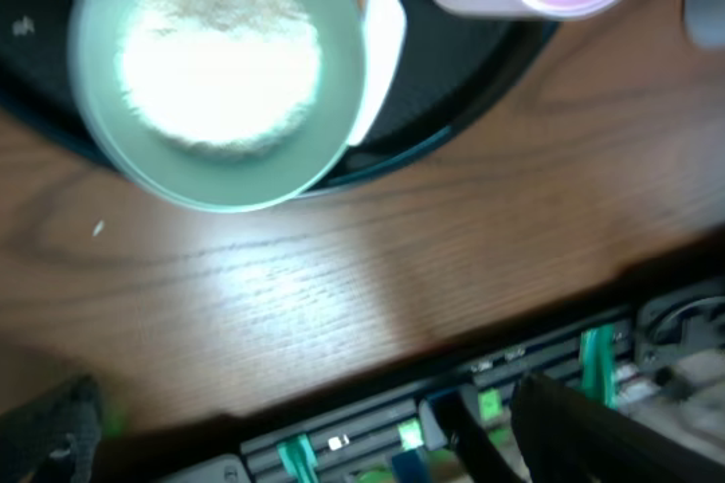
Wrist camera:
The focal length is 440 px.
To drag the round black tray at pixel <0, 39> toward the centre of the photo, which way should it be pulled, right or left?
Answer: right
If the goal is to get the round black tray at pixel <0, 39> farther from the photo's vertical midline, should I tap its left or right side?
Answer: right
